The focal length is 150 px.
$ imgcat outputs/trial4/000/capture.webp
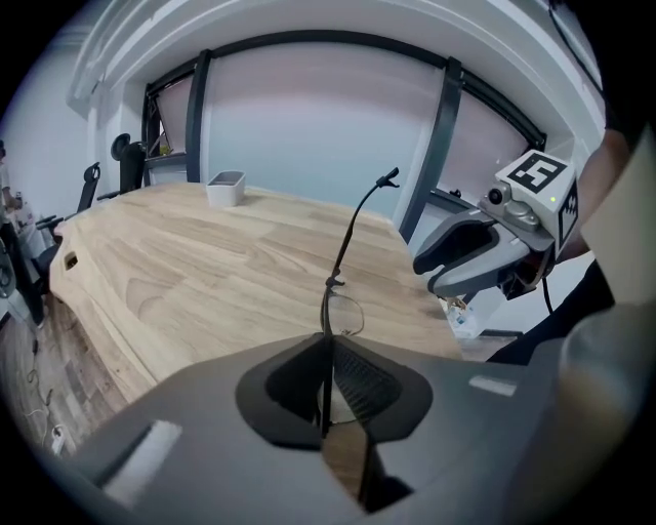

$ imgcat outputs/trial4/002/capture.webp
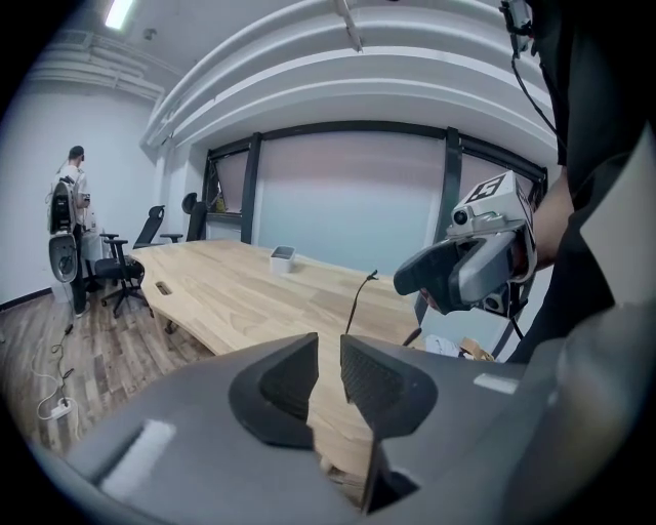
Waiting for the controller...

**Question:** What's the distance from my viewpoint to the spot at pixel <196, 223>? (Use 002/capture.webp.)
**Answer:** 1085 mm from the camera.

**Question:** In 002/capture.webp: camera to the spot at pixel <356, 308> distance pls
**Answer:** 451 mm.

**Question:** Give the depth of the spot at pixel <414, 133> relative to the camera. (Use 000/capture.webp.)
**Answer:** The depth is 704 mm.

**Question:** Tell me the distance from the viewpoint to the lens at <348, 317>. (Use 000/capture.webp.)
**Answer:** Roughly 169 mm from the viewpoint.

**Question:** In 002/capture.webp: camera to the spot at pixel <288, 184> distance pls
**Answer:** Close to 1361 mm.

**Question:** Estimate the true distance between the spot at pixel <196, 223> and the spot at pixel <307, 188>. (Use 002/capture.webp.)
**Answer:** About 1033 mm.

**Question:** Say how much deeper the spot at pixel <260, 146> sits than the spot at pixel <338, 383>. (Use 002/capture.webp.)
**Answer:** Just about 1190 mm.

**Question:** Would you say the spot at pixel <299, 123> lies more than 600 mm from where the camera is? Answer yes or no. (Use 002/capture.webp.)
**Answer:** yes

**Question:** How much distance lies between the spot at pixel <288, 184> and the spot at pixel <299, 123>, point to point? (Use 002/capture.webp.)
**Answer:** Roughly 578 mm.

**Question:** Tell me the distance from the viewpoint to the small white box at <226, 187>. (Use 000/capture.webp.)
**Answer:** Roughly 369 mm from the viewpoint.

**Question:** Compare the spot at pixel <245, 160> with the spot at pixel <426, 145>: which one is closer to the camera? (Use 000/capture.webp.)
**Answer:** I'd say the spot at pixel <426, 145>.

